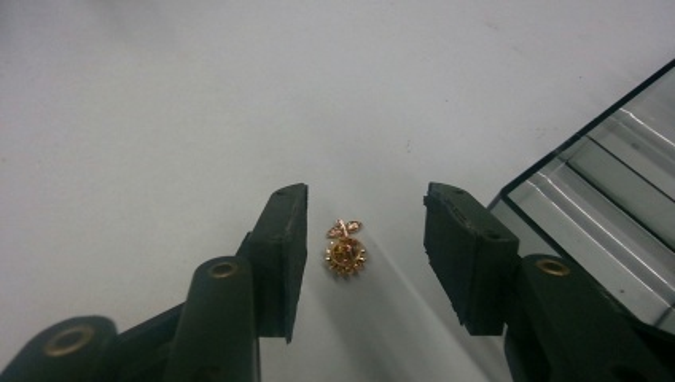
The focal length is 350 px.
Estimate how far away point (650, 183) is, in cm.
14.5
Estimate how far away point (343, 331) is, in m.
0.116
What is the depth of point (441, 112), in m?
0.165
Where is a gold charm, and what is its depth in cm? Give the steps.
Pixel: (344, 252)
Edge pixels: (345, 222), (345, 277)
Apparent size = 277 − 222 = 55 px
Actual size ≈ 2.1 cm
Distance = focal length × actual size / apparent size = 350 × 2.1 / 55 = 13.4 cm
